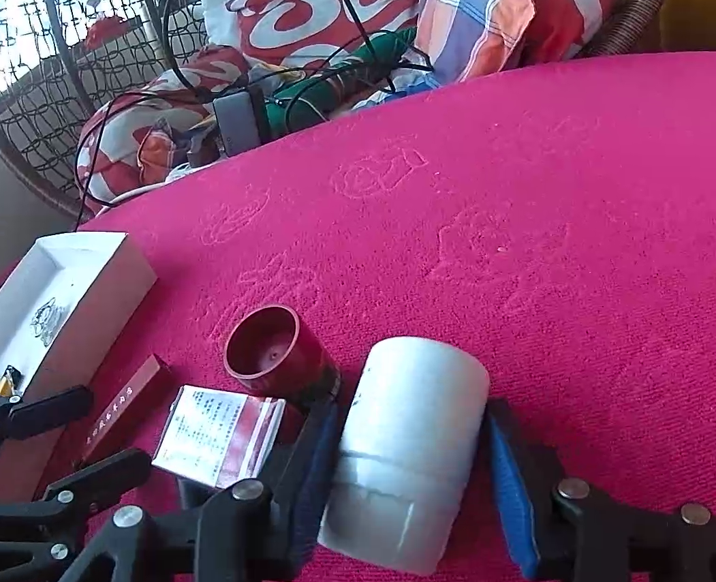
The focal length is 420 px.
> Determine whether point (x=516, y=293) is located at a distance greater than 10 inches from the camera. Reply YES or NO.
NO
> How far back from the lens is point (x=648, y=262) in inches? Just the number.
5.3
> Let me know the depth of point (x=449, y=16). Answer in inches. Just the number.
13.6
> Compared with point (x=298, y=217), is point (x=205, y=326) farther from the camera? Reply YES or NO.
NO
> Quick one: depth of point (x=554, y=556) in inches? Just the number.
2.2
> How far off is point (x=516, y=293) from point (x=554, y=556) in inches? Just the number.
4.2
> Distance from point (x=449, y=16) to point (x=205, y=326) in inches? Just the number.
14.1
